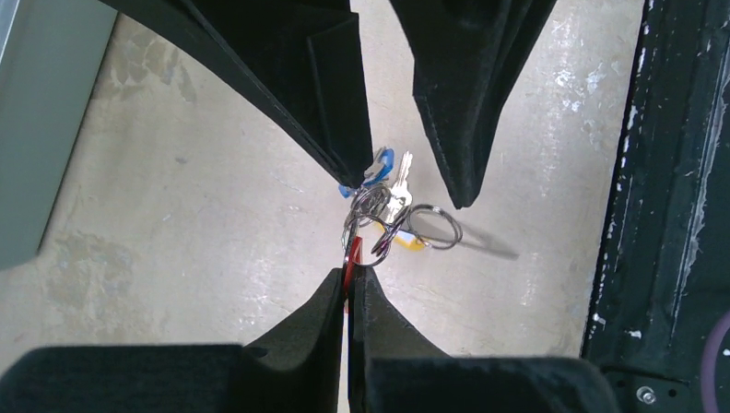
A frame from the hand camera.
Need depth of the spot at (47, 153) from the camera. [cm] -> 33.7 cm
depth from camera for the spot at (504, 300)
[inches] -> 13.2 in
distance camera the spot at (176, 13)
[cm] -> 7.6 cm
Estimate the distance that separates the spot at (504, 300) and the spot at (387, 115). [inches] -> 7.3 in
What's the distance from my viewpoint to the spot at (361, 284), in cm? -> 12.3 cm
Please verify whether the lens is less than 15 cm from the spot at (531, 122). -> no
